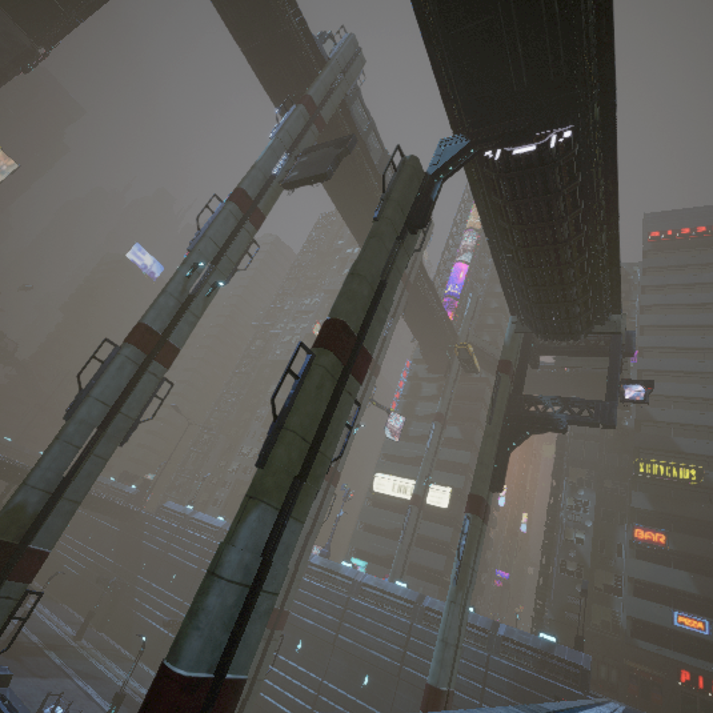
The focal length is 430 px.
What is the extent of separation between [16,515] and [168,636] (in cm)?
3540

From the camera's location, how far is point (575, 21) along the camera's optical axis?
506 inches

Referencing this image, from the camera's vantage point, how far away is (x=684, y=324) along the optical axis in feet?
149

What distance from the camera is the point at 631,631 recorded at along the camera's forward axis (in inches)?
1334

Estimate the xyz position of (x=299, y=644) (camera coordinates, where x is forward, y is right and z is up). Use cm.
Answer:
(3603, -475, -2418)

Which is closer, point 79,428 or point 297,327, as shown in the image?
point 79,428

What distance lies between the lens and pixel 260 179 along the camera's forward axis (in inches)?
929

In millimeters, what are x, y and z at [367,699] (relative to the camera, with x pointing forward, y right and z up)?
(31572, 841, -25341)

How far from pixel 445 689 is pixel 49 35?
52857 mm

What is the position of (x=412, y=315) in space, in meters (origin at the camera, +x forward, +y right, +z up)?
(49.61, 6.62, 4.82)

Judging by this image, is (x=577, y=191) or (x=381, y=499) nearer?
(x=577, y=191)

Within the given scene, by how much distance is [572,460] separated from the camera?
4441 cm

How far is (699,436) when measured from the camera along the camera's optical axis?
39260 mm

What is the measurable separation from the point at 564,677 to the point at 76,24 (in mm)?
59046

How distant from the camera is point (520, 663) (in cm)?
2932

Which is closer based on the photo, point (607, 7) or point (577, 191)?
point (607, 7)

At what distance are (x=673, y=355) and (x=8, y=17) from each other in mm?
68689

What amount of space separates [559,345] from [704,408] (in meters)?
23.0

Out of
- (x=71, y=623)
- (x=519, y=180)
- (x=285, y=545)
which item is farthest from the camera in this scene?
(x=71, y=623)

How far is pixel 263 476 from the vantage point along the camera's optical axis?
34.9 feet

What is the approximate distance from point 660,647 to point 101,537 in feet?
198

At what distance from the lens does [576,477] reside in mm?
43352

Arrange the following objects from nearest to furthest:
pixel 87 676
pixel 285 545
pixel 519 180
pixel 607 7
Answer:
pixel 285 545 → pixel 607 7 → pixel 519 180 → pixel 87 676
